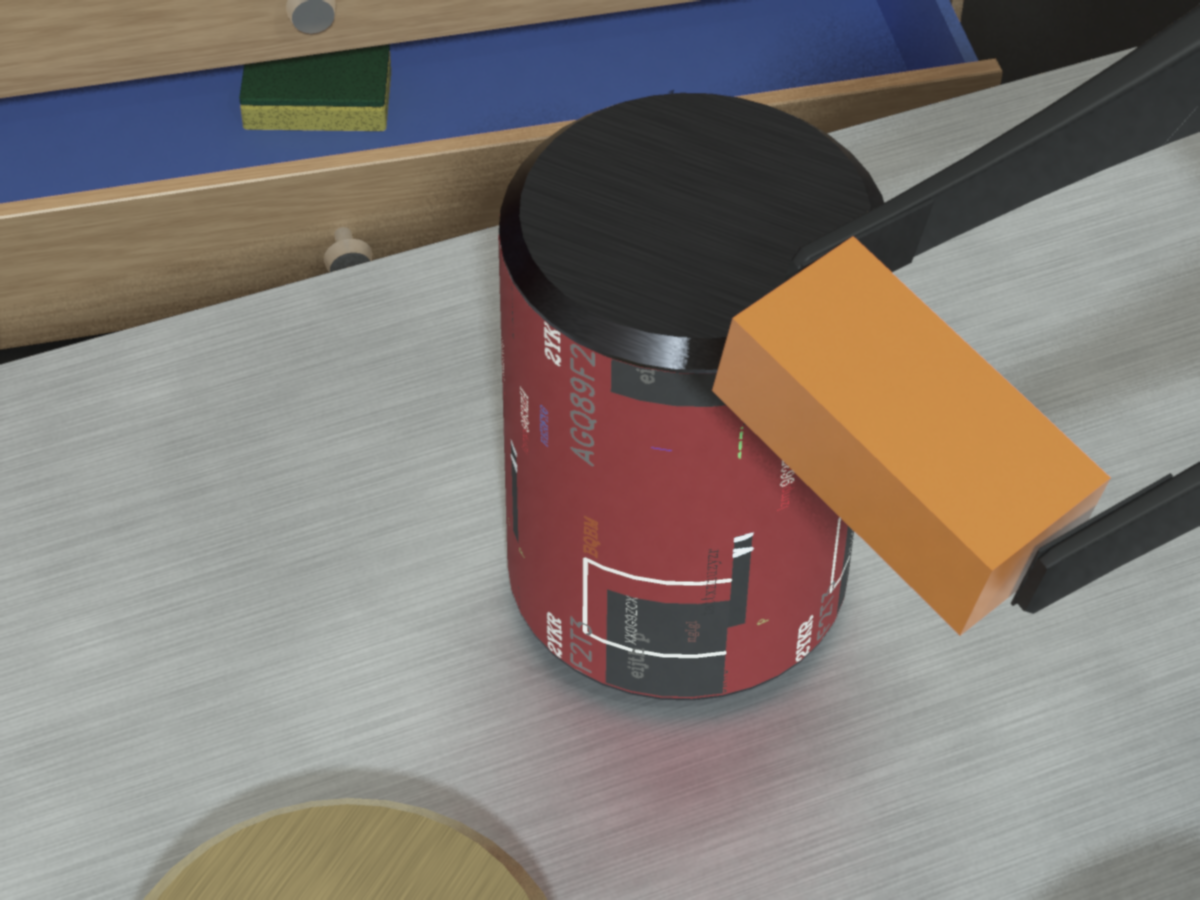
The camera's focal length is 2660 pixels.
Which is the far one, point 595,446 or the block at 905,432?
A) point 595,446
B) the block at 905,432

A

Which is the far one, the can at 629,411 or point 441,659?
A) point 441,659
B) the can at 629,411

A

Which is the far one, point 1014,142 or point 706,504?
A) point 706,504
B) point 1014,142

A

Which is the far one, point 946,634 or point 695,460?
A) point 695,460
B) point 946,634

B

